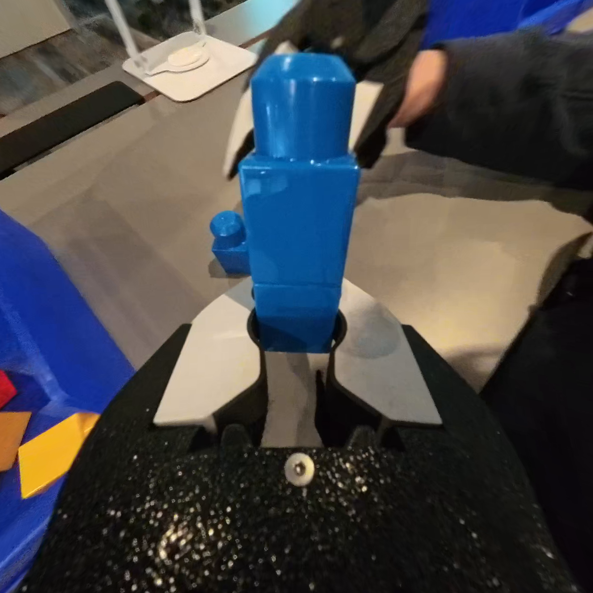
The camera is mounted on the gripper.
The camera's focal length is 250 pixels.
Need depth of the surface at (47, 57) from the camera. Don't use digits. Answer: two thousand two hundred millimetres
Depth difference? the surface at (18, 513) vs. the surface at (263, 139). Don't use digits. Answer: one hundred five millimetres
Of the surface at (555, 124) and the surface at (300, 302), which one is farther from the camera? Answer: the surface at (555, 124)
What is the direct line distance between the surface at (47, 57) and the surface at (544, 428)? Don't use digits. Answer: three thousand eight hundred eleven millimetres
